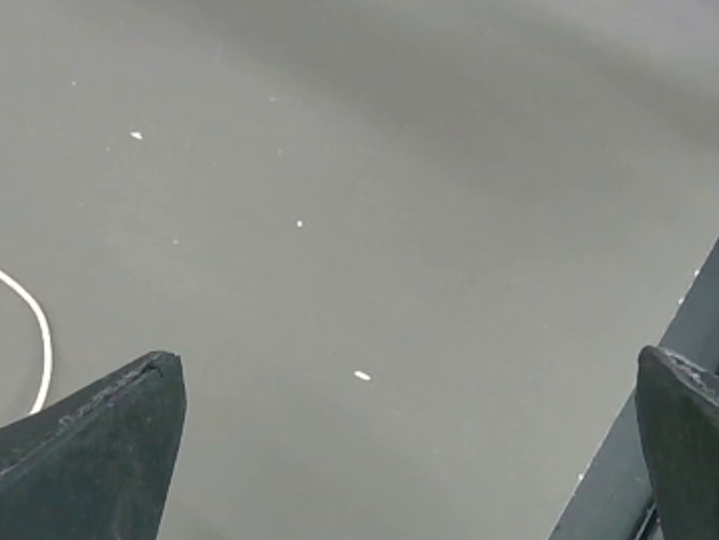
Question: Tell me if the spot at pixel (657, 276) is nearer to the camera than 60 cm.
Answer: yes

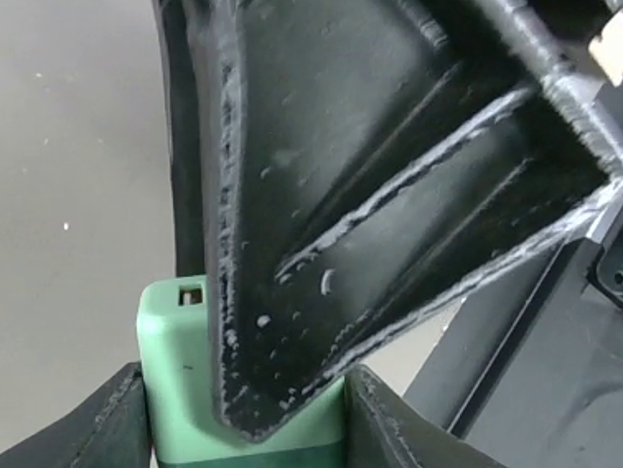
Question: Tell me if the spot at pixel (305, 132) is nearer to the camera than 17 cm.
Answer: yes

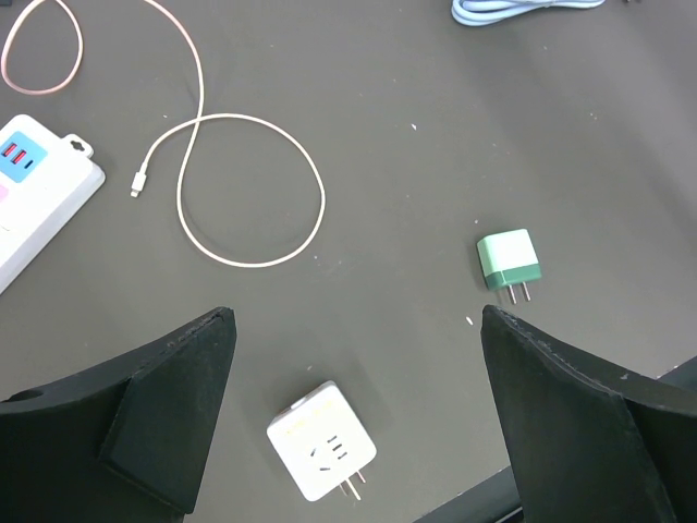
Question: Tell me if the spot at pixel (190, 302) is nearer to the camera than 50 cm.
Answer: yes

